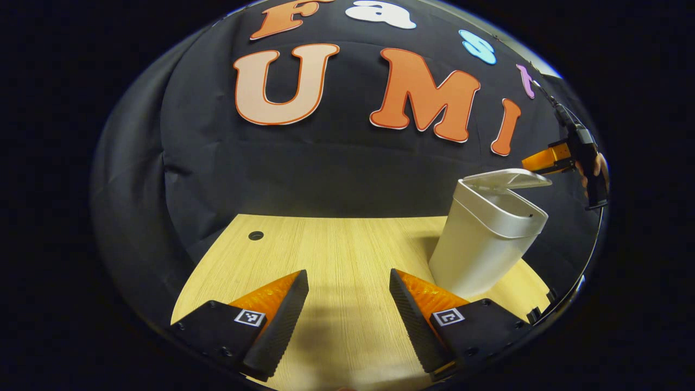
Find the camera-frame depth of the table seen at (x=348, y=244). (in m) 0.520m
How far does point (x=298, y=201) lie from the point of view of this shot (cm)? 58.8cm
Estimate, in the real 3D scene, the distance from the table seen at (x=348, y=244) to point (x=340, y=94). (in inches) 19.9in
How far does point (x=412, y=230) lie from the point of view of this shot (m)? 0.593m
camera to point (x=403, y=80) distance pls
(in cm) 37.5cm
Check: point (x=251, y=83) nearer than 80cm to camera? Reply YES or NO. YES
